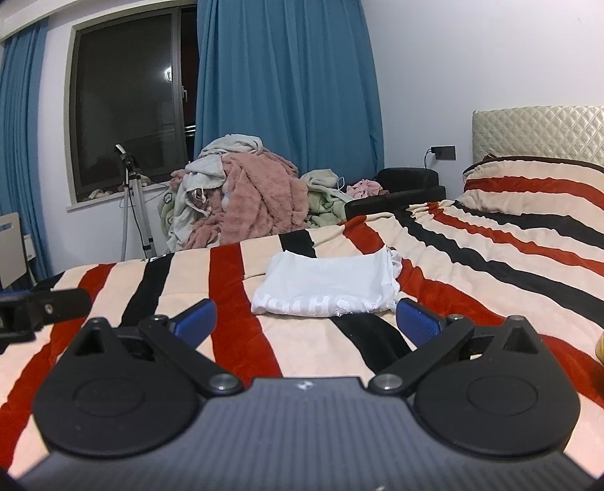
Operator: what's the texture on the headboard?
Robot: It has a quilted diamond pattern.
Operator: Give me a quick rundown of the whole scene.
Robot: It's a bedroom seen from above a gripper, with a big bed in front and a flat white item lying on it. Behind the bed are a heap of clothes or blankets, a tripod-like stand, a dark window and blue curtains.
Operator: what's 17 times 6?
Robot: 102
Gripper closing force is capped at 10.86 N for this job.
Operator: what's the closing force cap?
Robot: 10.86 N
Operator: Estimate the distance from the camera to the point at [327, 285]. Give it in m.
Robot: roughly 0.51 m
